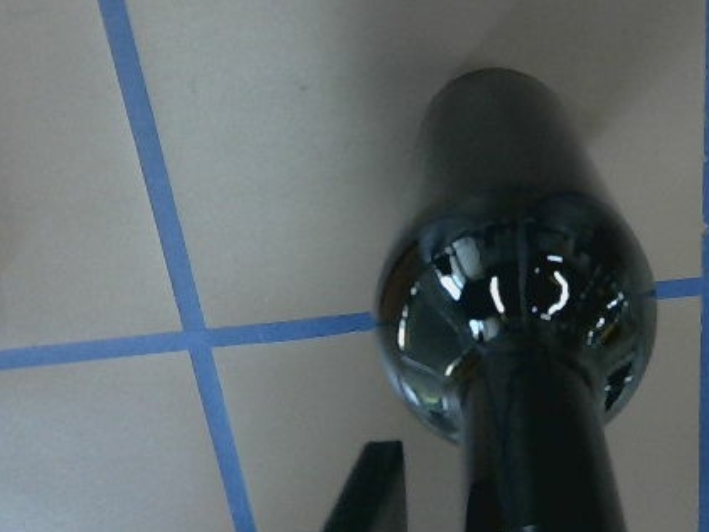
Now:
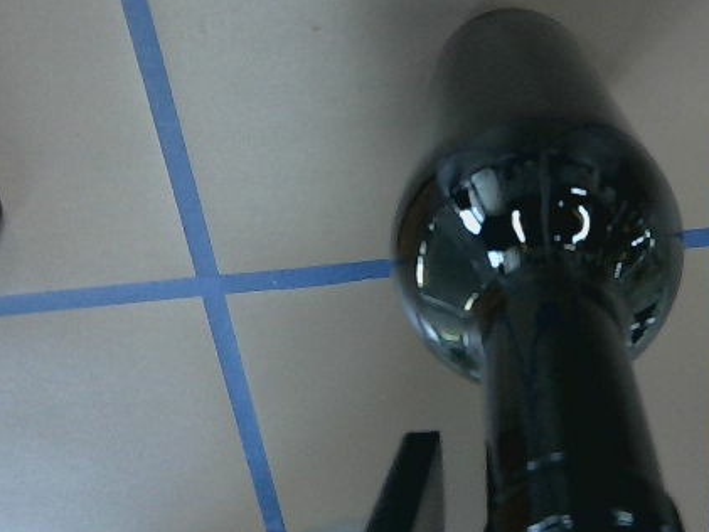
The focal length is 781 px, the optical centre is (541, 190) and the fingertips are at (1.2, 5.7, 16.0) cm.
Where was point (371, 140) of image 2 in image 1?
[357, 195]
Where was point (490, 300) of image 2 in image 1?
[470, 367]
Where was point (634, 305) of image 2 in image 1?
[607, 368]
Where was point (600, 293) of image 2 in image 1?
[573, 361]
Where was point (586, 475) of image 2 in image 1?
out of view
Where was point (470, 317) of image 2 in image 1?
[450, 382]
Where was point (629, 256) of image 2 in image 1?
[602, 321]
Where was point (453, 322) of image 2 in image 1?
[433, 385]
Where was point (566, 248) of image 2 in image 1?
[542, 317]
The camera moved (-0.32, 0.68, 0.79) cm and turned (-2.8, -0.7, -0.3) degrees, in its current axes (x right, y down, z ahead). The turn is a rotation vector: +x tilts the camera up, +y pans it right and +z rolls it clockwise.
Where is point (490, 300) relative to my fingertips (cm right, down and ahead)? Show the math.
In image 1: (470, 367)
Lens distortion: small
With the camera's turn undone = (470, 367) rotated by (2.8, 0.7, 0.3) degrees = (479, 327)
Parallax in y = 327 - 300 = 27 px
Pixels from centre = 327 - 190 = 137 px
Depth = (focal length * move down - pixels from centre * move ahead) / parallax = (781 * 0.68 - 137 * 0.79) / 27 = (531.08 - 108.23) / 27 = 422.85 / 27 = 15.7 cm
Right of the camera = (x - centre x) * depth / focal length = (490 - 541) * 15.7 / 781 = -1.0 cm
Down from the camera = (y - centre y) * depth / focal length = (300 - 190) * 15.7 / 781 = 2.2 cm
Offset = (right, down, depth) - fingertips = (-1.0, 2.2, 15.7) - (1.2, 5.7, 16.0) = (-2.2, -3.5, -0.3) cm
Would closing now pinch that exact spot? no
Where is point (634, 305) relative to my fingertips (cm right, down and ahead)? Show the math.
In image 1: (607, 368)
Lens distortion: small
With the camera's turn undone = (607, 368) rotated by (2.8, 0.7, 0.3) degrees = (615, 329)
Parallax in y = 329 - 305 = 24 px
Pixels from centre = 329 - 190 = 139 px
Depth = (focal length * move down - pixels from centre * move ahead) / parallax = (781 * 0.68 - 139 * 0.79) / 24 = (531.08 - 109.81) / 24 = 421.27 / 24 = 17.6 cm
Right of the camera = (x - centre x) * depth / focal length = (634 - 541) * 17.6 / 781 = 2.1 cm
Down from the camera = (y - centre y) * depth / focal length = (305 - 190) * 17.6 / 781 = 2.6 cm
Offset = (right, down, depth) - fingertips = (2.1, 2.6, 17.6) - (1.2, 5.7, 16.0) = (0.9, -3.1, 1.6) cm
Would closing now pinch that exact spot? no
